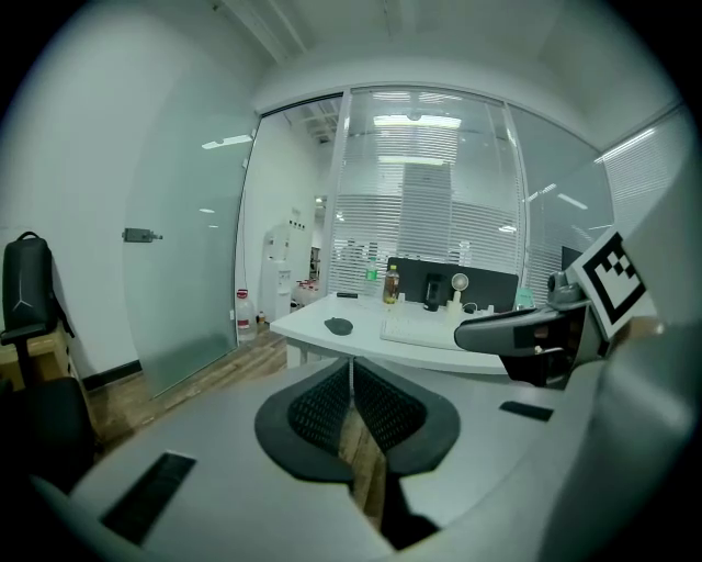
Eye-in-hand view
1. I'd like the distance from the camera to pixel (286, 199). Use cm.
224
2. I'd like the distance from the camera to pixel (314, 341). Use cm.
42
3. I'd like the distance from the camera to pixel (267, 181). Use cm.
179
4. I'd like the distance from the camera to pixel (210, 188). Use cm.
90
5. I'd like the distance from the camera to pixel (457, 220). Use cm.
86
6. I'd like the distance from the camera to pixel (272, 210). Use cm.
200
